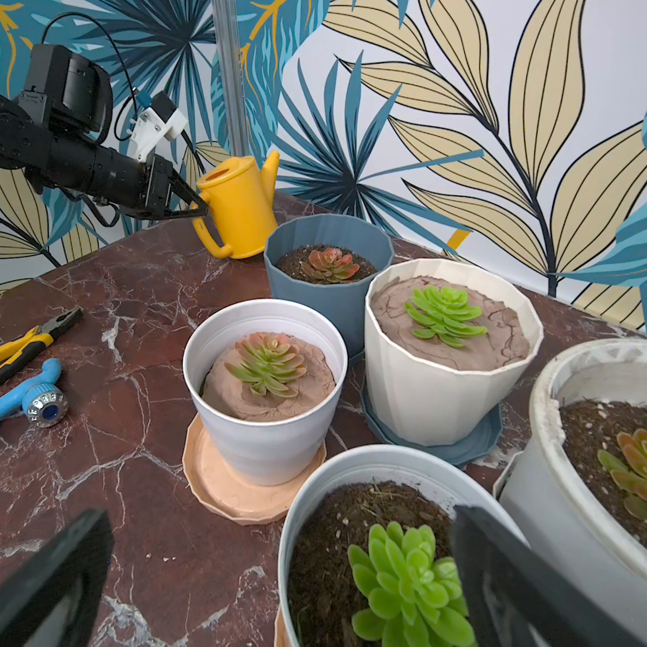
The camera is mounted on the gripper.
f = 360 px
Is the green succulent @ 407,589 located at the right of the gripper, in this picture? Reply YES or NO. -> YES
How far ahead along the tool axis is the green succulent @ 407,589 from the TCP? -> 3.9 centimetres
